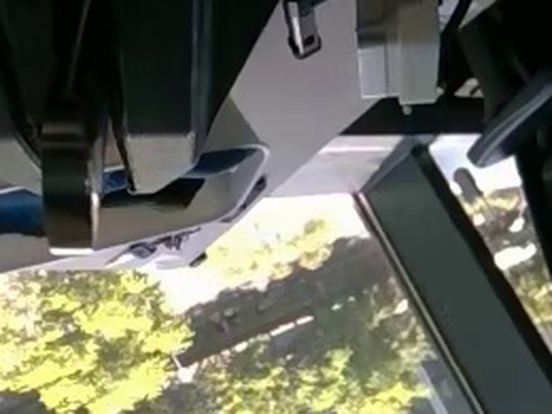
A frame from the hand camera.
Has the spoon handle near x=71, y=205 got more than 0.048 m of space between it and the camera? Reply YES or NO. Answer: YES
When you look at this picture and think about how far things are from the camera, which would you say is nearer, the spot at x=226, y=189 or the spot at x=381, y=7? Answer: the spot at x=381, y=7
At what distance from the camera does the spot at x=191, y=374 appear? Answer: approx. 1.383 m
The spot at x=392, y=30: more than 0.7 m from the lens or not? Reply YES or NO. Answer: NO
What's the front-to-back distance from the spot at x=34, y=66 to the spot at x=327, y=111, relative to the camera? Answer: approx. 0.705 m
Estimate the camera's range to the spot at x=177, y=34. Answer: approx. 0.068 m
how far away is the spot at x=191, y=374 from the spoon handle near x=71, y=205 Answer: approx. 1.337 m
